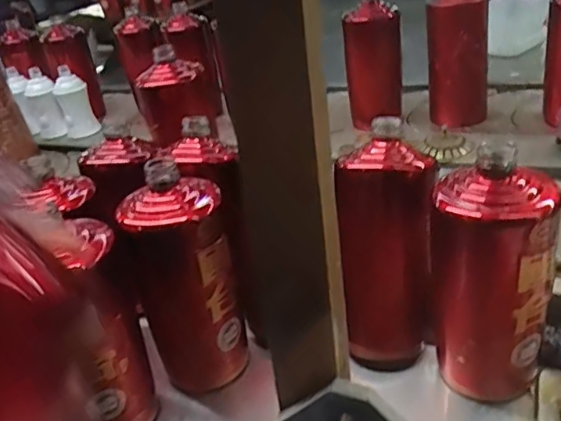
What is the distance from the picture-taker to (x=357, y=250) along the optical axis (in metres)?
0.48

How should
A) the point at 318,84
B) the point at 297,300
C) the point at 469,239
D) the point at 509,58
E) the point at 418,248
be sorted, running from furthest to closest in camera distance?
the point at 509,58
the point at 418,248
the point at 469,239
the point at 297,300
the point at 318,84

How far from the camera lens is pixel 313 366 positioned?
30.0 cm

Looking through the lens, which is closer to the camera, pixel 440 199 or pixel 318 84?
pixel 318 84

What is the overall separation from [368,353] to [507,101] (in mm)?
507

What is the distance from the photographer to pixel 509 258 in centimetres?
36.2

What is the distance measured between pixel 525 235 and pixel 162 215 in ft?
0.82

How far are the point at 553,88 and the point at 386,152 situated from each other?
0.39 metres

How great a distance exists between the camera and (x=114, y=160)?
1.731ft

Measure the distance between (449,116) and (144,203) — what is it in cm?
50.7

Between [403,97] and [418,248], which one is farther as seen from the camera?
[403,97]

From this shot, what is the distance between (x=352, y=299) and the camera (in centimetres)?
48.6

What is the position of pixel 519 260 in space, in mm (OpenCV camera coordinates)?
(154, 32, 357)

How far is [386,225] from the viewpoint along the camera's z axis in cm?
45.5

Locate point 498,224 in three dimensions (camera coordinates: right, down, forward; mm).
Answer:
(143, 9, 363)

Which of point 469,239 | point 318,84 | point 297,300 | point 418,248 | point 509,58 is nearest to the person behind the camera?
point 318,84

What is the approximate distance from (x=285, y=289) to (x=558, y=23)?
1.853 ft

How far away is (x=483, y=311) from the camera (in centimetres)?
39.5

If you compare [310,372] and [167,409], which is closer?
[310,372]

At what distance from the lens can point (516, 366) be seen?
0.40m

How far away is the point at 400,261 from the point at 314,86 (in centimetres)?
26.0

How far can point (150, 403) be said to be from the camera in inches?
17.78

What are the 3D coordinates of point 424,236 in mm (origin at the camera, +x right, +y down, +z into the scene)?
(113, 21, 435)
